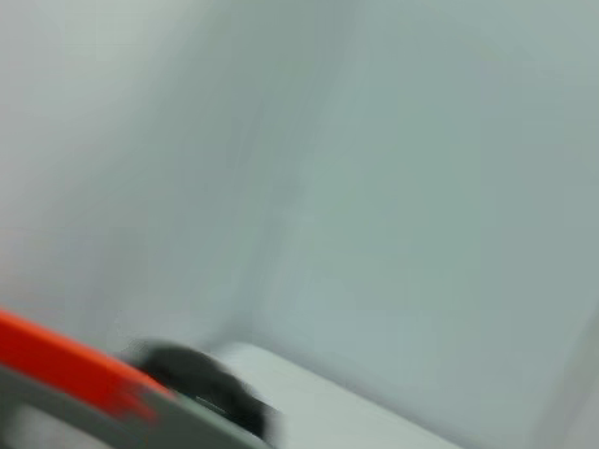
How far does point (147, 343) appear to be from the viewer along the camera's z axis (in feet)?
2.262

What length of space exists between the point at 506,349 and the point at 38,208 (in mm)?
606

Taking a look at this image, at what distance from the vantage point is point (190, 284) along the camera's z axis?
72.1 cm

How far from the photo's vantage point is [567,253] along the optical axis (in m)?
0.876

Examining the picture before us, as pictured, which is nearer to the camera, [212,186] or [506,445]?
[212,186]

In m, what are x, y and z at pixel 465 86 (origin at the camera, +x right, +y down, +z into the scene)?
(0.186, -0.155, 0.884)

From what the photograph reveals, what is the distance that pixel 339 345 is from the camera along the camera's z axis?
0.977 m

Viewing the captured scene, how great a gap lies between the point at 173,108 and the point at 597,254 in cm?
52.8

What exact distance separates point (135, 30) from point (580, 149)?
1.811 feet

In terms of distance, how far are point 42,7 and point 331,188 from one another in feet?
1.901

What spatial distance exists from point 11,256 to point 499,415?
0.636 metres

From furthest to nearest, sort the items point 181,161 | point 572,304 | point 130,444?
point 572,304 > point 181,161 > point 130,444

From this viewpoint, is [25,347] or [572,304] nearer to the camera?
[25,347]

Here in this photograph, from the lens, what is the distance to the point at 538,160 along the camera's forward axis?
0.871 m

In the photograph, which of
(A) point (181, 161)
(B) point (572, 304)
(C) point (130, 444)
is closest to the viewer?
(C) point (130, 444)

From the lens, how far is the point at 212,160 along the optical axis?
65.4cm

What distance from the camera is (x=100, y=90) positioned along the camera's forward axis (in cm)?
47.6

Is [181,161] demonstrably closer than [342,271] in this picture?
Yes

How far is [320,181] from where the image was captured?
957 mm

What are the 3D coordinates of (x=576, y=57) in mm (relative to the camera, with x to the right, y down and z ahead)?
(294, -178, 841)

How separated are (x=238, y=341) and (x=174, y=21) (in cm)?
49.8

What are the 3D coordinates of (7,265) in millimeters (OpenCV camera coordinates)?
(-173, 24, 474)

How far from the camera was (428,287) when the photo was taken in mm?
932
